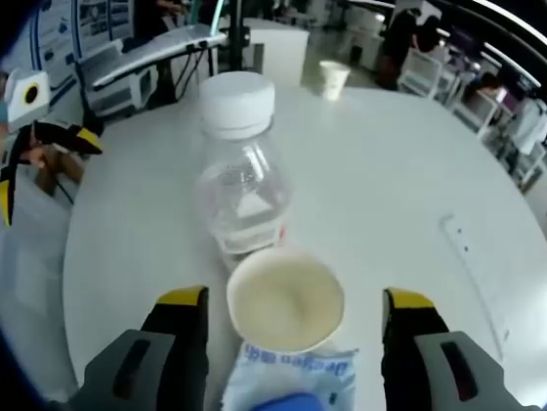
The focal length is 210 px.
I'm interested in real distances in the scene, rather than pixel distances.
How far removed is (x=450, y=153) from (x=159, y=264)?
2.064ft

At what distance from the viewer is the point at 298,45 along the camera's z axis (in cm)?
139.0

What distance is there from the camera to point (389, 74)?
219.1cm

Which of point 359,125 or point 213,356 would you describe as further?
point 359,125

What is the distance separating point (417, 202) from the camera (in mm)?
268

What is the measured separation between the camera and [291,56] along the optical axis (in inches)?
58.26

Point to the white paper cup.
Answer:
[285, 299]

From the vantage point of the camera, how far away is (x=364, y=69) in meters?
2.787

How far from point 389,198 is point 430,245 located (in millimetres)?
94

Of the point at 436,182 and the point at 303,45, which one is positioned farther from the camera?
the point at 303,45

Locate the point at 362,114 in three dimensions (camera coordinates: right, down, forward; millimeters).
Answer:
(202, -208, 411)

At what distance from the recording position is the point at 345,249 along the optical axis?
0.223 metres

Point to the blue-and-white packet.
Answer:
(285, 391)

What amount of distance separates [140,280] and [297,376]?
0.615 ft

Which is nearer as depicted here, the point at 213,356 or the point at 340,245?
the point at 213,356

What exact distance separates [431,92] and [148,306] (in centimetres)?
272.6

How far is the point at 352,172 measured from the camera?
0.294 m

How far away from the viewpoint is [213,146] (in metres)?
0.085

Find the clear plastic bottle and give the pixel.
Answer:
(241, 187)

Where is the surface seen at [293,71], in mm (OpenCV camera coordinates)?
(160, -1228, 1620)
